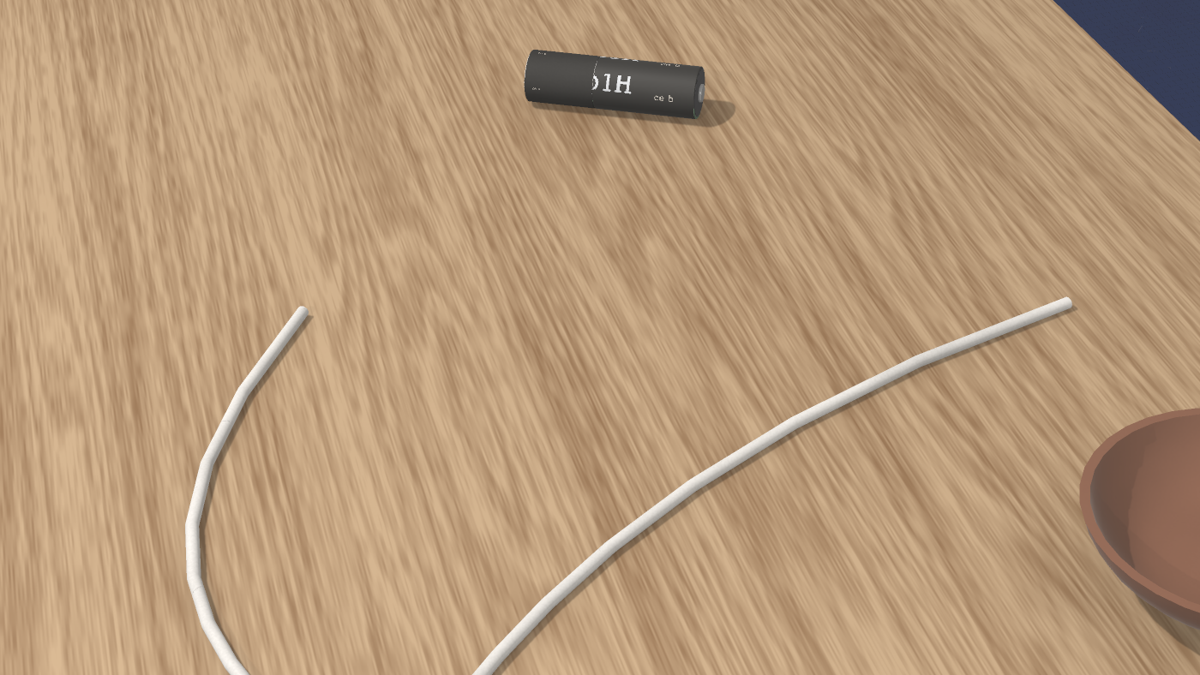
(1) which one is more distant the point at [1178, 545] or the point at [691, 66]
Answer in JSON.
Solution: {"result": "point at [691, 66]"}
(2) Does the battery at [615, 84] lie farther from the camera than the point at [1134, 462]? Answer in JSON.
Solution: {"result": true}
(3) Looking at this photo, would you say the point at [188, 523] is nearer to the camera than the point at [675, 74]? Answer in JSON.
Solution: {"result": true}
(4) How far back from the lens is the point at [497, 179]? [inches] Answer in JSON.
Solution: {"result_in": 30.3}
(5) How far does the camera sit from the point at [759, 666]? [inches] Answer in JSON.
Solution: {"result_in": 21.9}
